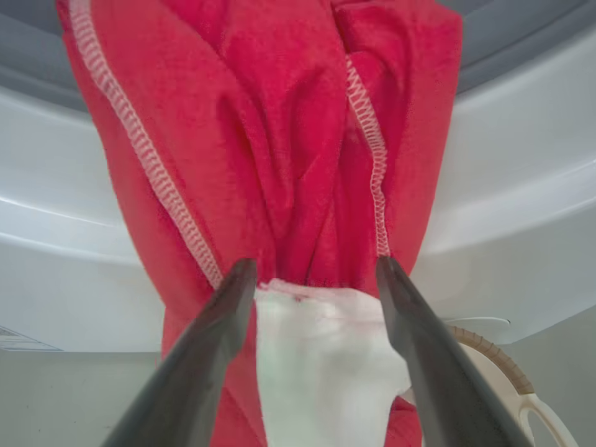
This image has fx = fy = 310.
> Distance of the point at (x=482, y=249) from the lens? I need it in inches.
6.9
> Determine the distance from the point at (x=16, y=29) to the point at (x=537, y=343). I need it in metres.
0.580
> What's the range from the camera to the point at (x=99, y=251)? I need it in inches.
7.4
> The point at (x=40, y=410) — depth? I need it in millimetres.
342
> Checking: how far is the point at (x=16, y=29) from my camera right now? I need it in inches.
5.2
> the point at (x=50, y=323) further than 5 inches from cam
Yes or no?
Yes
